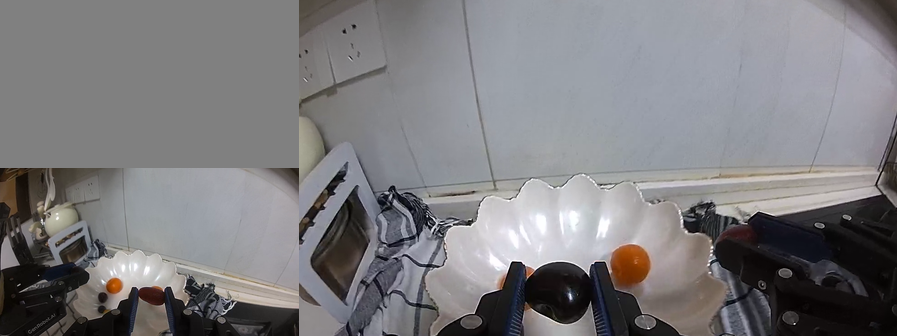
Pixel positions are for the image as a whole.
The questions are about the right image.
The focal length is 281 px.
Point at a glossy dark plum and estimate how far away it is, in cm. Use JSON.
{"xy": [558, 291], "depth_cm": 10.9}
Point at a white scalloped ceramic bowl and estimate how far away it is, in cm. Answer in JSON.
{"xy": [670, 234], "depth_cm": 30.4}
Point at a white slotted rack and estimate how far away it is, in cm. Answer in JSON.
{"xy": [328, 234], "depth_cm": 25.5}
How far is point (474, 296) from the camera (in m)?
0.269
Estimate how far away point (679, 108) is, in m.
0.320
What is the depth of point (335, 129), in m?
0.302
